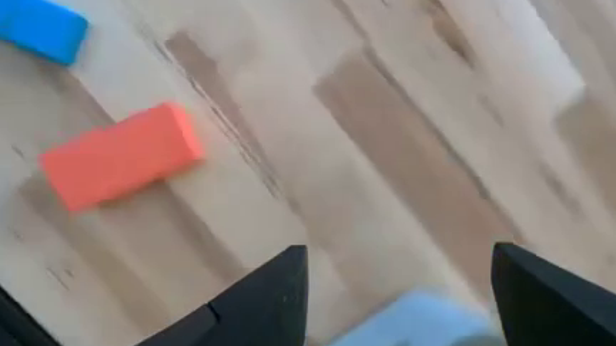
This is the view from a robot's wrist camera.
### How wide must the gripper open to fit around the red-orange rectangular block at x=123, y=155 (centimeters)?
3.0 centimeters

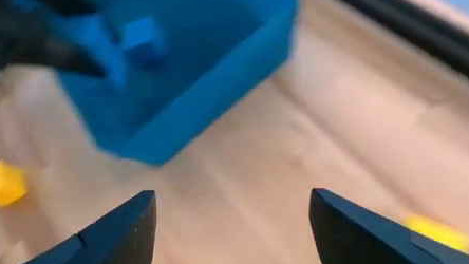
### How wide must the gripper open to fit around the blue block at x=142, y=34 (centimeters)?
3.8 centimeters

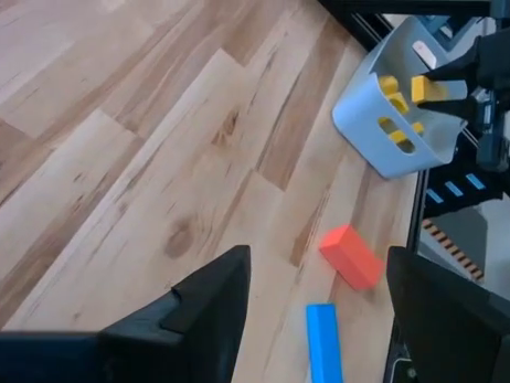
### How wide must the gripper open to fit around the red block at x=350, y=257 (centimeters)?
3.9 centimeters

